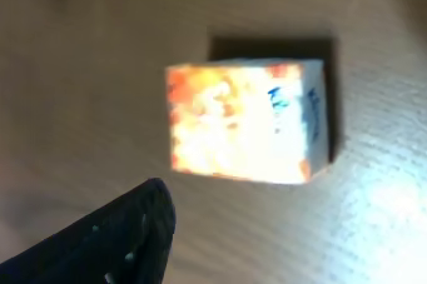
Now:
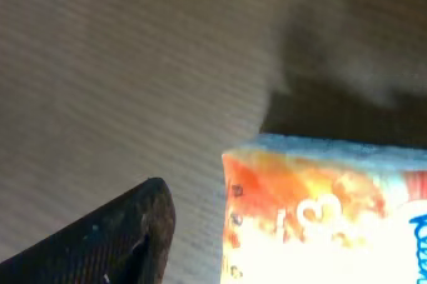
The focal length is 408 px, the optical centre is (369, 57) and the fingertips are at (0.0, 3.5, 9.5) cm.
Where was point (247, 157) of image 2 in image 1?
[179, 67]
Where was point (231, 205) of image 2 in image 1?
[168, 97]
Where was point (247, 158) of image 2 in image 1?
[179, 67]
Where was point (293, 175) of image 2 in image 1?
[204, 73]
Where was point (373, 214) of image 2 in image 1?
[246, 91]
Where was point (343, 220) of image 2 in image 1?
[231, 97]
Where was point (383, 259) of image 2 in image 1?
[254, 119]
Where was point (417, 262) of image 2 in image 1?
[274, 118]
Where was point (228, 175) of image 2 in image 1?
[167, 79]
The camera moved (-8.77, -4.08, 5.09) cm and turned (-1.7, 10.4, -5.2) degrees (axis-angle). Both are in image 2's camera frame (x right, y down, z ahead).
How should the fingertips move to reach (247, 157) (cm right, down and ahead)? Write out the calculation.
Match in image 1: (179, 67)
Lens distortion: small
Without the rotation = (179, 67) rotated by (1.7, -10.4, 5.2) degrees = (80, 32)
Parallax in x = 80 - 247 = -167 px
Pixels from centre = 80 - 369 = -289 px
Depth = (focal length * move right - pixels from centre * move ahead) / parallax = (408 * (-8.77) - (-289) * 5.09) / (-167) = (-3578.16 - (-1471.01)) / (-167) = -2107.15 / (-167) = 12.6 cm
Right of the camera = (x - centre x) * depth / focal length = (247 - 369) * 12.6 / 408 = -3.8 cm
Down from the camera = (y - centre y) * depth / focal length = (157 - 57) * 12.6 / 408 = 3.1 cm
From the fingertips = (right, down, depth) - fingertips = (-3.8, 3.1, 12.6) - (0.0, 3.5, 9.5) = (-3.8, -0.4, 3.1) cm
Is that point where the fingertips would close? no
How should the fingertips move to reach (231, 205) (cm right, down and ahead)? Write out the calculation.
Match in image 1: (168, 97)
Lens distortion: small
Without the rotation = (168, 97) rotated by (1.7, -10.4, 5.2) degrees = (64, 65)
Parallax in x = 64 - 231 = -167 px
Pixels from centre = 64 - 369 = -305 px
Depth = (focal length * move right - pixels from centre * move ahead) / parallax = (408 * (-8.77) - (-305) * 5.09) / (-167) = (-3578.16 - (-1552.45)) / (-167) = -2025.71 / (-167) = 12.1 cm
Right of the camera = (x - centre x) * depth / focal length = (231 - 369) * 12.1 / 408 = -4.1 cm
Down from the camera = (y - centre y) * depth / focal length = (205 - 57) * 12.1 / 408 = 4.4 cm
From the fingertips = (right, down, depth) - fingertips = (-4.1, 4.4, 12.1) - (0.0, 3.5, 9.5) = (-4.1, 0.9, 2.6) cm
Is that point where the fingertips would close? no
